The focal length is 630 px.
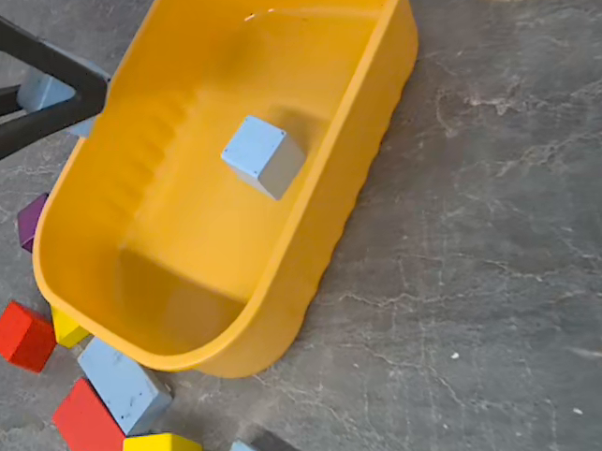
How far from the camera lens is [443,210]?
329 mm

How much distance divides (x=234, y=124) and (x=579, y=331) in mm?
212

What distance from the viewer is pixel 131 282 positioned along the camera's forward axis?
1.259 ft

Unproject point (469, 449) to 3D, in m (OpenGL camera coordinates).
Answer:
(0.063, -0.083, -0.285)

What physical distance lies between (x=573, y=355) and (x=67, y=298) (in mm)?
234

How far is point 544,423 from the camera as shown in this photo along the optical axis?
28.0cm

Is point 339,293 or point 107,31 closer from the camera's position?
point 339,293

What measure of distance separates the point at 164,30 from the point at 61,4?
0.237 metres

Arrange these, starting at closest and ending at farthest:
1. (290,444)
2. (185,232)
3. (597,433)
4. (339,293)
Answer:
(597,433), (290,444), (339,293), (185,232)

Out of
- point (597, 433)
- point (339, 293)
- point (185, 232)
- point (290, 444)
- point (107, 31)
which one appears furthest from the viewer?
point (107, 31)

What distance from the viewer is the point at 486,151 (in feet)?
1.092

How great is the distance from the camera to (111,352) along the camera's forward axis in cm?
35.5

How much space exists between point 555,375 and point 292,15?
0.249m

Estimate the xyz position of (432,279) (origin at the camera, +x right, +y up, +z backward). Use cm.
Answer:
(5.6, -2.2, -31.8)

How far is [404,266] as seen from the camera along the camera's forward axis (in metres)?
0.326

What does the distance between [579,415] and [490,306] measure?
0.164 ft

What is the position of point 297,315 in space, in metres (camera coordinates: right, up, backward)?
(-0.005, -0.040, -0.316)

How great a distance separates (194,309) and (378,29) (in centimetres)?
17.2

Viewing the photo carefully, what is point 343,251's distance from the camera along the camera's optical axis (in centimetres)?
34.1

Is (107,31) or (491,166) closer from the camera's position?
(491,166)

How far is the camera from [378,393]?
30.7 centimetres

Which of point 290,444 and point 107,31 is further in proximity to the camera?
point 107,31

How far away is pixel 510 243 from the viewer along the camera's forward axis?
0.311 meters
